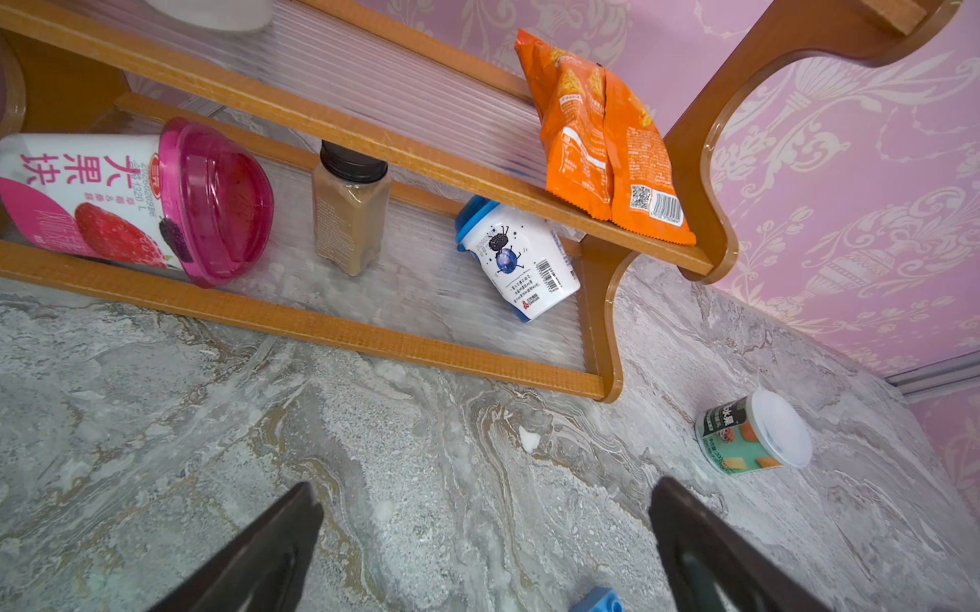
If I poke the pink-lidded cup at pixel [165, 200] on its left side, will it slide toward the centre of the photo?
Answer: yes
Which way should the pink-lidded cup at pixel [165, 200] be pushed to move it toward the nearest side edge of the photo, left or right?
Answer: left
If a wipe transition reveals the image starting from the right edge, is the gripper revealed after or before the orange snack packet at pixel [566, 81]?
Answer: after
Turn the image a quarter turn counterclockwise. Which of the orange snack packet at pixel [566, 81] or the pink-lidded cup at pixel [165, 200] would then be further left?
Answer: the orange snack packet
